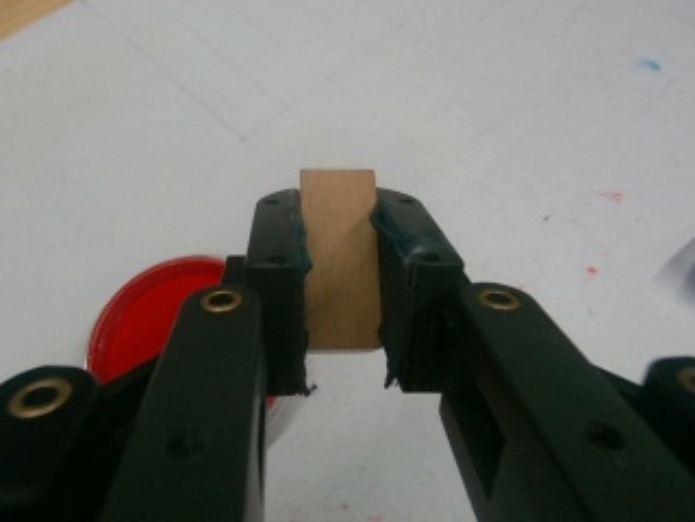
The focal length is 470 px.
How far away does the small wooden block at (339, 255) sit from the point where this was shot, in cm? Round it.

It's roughly 10cm from the lens.

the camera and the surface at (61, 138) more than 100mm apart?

yes

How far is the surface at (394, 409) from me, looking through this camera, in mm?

Looks like 184mm.

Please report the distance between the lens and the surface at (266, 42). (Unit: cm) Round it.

Depth: 26cm.

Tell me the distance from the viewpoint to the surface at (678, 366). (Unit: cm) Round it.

The surface at (678, 366) sits about 7cm away.

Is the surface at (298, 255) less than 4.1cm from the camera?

no

